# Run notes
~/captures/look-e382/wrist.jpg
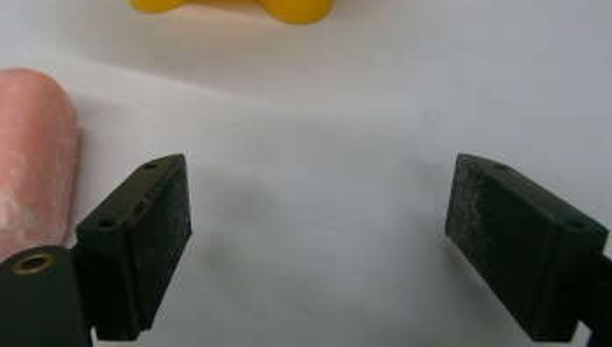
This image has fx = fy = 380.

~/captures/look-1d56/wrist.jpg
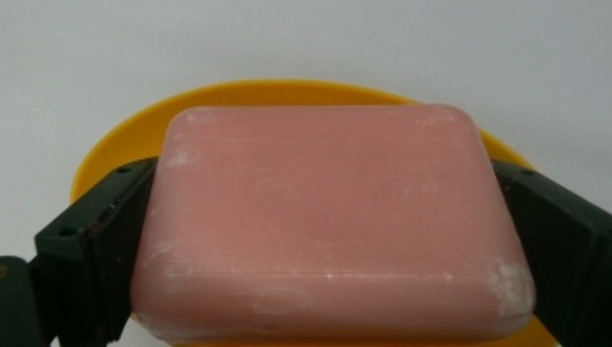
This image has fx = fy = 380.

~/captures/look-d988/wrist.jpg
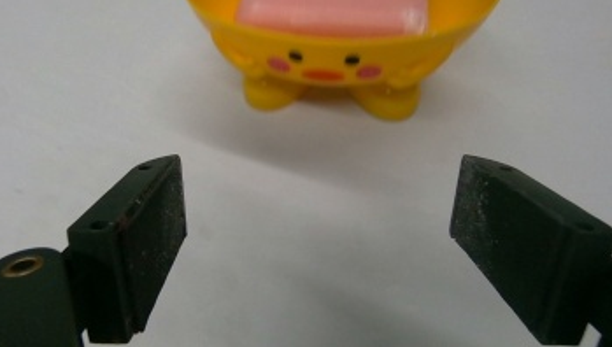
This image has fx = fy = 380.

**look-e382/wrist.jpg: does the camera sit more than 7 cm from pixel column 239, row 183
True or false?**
true

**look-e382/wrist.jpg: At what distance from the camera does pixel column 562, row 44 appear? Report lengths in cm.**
The depth is 14.6 cm.

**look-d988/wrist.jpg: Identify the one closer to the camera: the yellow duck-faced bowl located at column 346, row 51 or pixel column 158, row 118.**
It's the yellow duck-faced bowl located at column 346, row 51.

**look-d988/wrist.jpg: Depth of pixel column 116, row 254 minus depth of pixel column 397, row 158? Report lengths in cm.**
Something like -11.0 cm.

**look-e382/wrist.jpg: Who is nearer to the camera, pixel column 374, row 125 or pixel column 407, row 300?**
Pixel column 407, row 300 is nearer the lens.

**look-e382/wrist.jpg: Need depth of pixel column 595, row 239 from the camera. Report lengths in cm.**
I'd say 6.5 cm.

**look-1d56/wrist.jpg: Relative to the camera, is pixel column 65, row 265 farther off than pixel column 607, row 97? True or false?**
false

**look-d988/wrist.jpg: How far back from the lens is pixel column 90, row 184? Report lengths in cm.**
Around 17.6 cm.

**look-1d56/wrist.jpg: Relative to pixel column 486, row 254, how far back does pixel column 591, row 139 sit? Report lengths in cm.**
Just about 9.5 cm.

